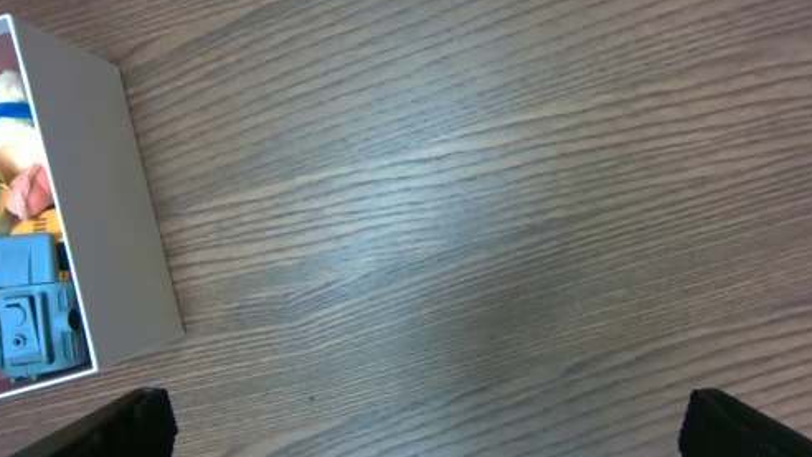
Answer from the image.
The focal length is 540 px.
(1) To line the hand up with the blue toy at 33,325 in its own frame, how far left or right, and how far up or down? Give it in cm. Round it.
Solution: left by 21 / down by 10
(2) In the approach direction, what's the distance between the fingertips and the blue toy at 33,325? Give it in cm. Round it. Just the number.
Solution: 17
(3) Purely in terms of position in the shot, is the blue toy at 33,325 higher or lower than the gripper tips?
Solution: higher
